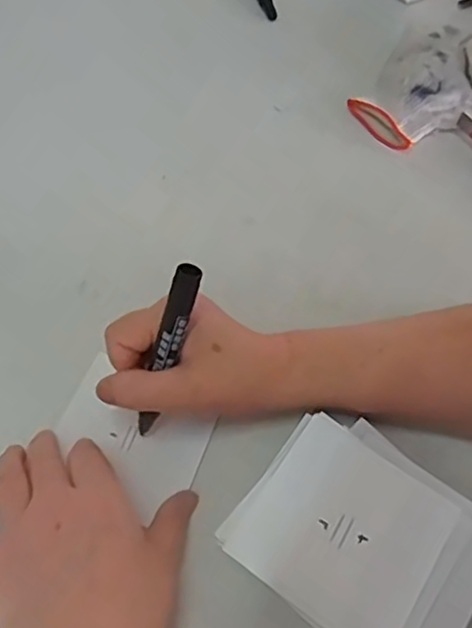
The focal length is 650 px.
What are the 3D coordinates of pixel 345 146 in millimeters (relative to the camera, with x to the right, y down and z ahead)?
(95, -146, 555)

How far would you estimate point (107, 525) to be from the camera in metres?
0.31

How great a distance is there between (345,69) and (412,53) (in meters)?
0.06

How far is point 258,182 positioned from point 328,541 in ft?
1.00

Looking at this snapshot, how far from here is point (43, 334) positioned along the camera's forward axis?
44.5cm

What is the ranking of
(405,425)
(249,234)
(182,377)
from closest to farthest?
1. (182,377)
2. (405,425)
3. (249,234)

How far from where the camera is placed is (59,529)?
0.30m

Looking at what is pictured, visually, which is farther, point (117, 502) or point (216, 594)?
point (216, 594)

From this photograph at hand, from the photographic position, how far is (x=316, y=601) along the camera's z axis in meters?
0.32

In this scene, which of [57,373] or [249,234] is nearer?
[57,373]

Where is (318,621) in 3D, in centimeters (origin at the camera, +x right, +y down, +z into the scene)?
(3.9, 14.6, 32.0)

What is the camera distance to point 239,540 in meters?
0.34

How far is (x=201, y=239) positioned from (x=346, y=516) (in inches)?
9.38

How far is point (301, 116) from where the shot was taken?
572 mm

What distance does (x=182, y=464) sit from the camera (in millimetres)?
386

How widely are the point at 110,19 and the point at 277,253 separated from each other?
34.8 cm

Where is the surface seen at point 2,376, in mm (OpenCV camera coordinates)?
(-156, 41, 434)

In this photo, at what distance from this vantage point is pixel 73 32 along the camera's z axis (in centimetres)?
65.6

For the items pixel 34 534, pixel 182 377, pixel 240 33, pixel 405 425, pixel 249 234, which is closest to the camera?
pixel 34 534

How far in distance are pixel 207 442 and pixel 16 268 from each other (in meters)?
0.18

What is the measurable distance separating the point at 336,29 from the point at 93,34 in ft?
0.82

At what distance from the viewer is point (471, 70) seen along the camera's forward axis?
550mm

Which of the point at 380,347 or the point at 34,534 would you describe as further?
the point at 380,347
